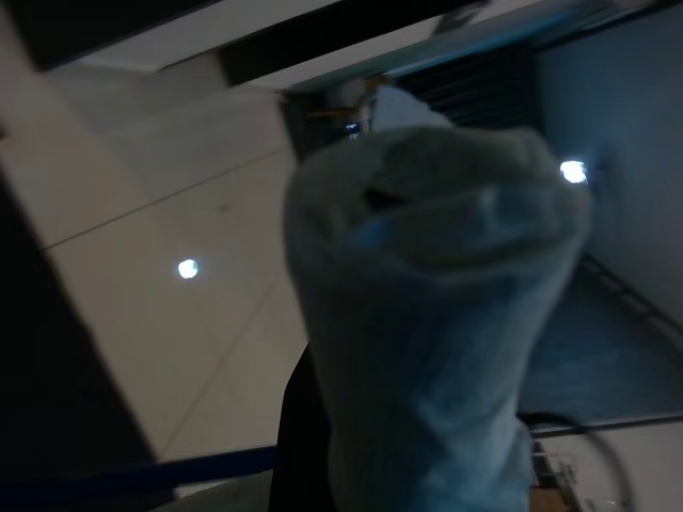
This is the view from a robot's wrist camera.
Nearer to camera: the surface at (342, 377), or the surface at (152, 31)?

The surface at (342, 377), I think.

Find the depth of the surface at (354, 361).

About 0.096 m from the camera.

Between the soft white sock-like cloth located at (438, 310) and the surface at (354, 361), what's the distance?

About 0.022 m, straight-line.

